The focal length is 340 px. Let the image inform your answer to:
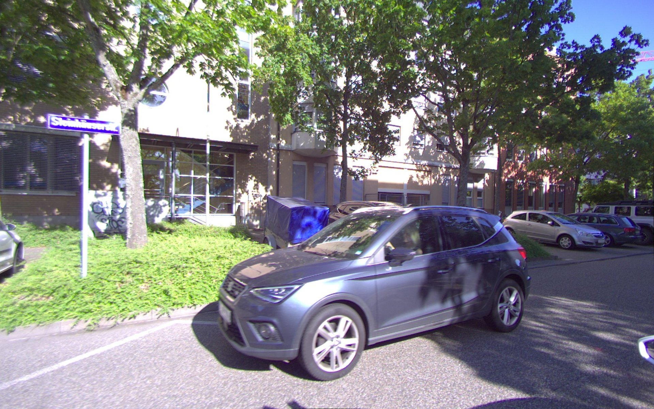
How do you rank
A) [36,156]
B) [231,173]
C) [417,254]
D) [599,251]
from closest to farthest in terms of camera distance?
1. [417,254]
2. [599,251]
3. [36,156]
4. [231,173]

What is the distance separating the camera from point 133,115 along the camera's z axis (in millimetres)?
6723

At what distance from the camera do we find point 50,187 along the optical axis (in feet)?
45.4

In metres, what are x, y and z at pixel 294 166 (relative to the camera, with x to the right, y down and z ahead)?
(-2.03, -2.25, 19.48)

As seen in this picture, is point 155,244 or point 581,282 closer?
point 155,244

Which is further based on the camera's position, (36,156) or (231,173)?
(231,173)

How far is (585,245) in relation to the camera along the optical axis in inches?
530

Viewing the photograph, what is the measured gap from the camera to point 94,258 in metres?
5.43

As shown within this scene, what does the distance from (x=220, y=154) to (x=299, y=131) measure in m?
5.23

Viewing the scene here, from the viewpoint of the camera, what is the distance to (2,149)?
13.2 meters

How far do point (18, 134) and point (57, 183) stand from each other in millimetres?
2166

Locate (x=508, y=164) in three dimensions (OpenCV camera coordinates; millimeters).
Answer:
(15798, -3652, 29667)

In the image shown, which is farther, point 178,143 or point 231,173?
point 231,173

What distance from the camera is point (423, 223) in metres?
4.04

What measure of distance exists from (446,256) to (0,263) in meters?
7.76

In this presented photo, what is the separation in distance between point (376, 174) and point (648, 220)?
1383 cm

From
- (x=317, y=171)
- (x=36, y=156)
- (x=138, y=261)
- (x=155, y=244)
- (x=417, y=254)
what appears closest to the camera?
(x=417, y=254)

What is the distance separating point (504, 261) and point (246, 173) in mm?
15403

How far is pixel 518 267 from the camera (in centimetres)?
426

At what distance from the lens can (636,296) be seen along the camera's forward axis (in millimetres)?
5924

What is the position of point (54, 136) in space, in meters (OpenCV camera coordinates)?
(-11.29, -2.79, 13.77)

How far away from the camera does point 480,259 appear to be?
381 centimetres

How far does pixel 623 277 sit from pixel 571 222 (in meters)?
7.02
